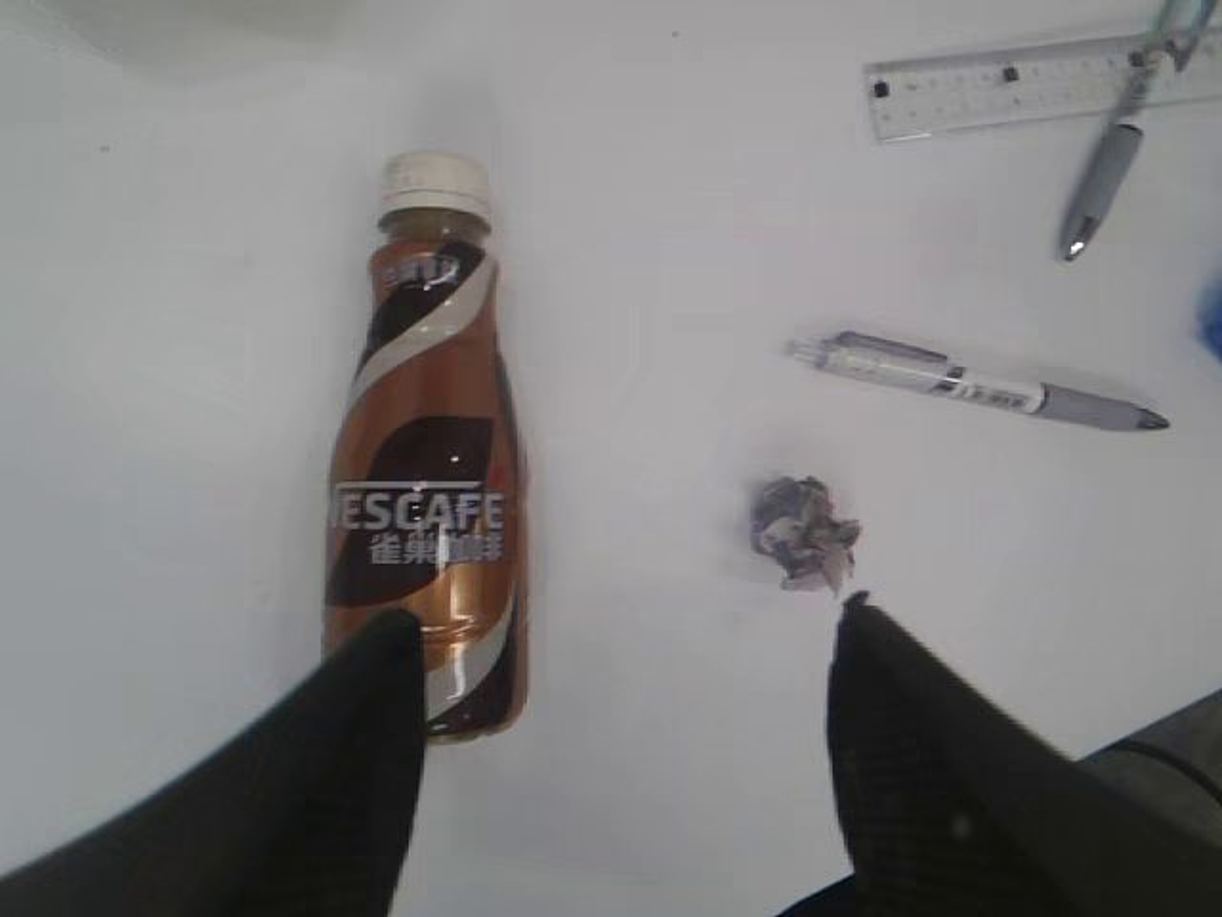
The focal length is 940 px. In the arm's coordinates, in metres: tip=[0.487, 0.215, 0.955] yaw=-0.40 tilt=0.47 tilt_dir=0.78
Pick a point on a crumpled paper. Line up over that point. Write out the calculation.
Crumpled paper: pixel (802, 533)
Where the gripper would land: (522, 571)
Gap right in the image ≈ 0.093 m
Gap up in the image ≈ 0.009 m
Image right, in the arm's axes = (cos(yaw), sin(yaw)) = (cos(-0.40), sin(-0.40)) = (0.921, -0.389)
Image up, in the arm's axes = (-sin(yaw), cos(yaw)) = (0.389, 0.921)
Move = gap right × image right + gap up × image up = 0.093 × (0.921, -0.389) + 0.009 × (0.389, 0.921) = (0.089, -0.028) m
New position = tip + move = (0.487, 0.215) + (0.089, -0.028) = (0.576, 0.187) m
Distance to move = √(0.089² + (-0.028)²) = 0.093 m
Lined up before moving (within 0.02 m)? 0.093 ≥ 0.02, so no
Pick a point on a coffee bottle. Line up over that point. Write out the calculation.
Coffee bottle: pixel (430, 537)
Where the gripper would land: (522, 571)
Gap right in the image ≈ -0.026 m
Gap up in the image ≈ 0.010 m
Image right, in the arm's axes = (cos(yaw), sin(yaw)) = (cos(-0.40), sin(-0.40)) = (0.921, -0.389)
Image up, in the arm's axes = (-sin(yaw), cos(yaw)) = (0.389, 0.921)
Move = gap right × image right + gap up × image up = -0.026 × (0.921, -0.389) + 0.010 × (0.389, 0.921) = (-0.020, 0.019) m
New position = tip + move = (0.487, 0.215) + (-0.020, 0.019) = (0.467, 0.234) m
Distance to move = √((-0.020)² + 0.019²) = 0.028 m
Lined up before moving (within 0.02 m)? 0.028 ≥ 0.02, so no
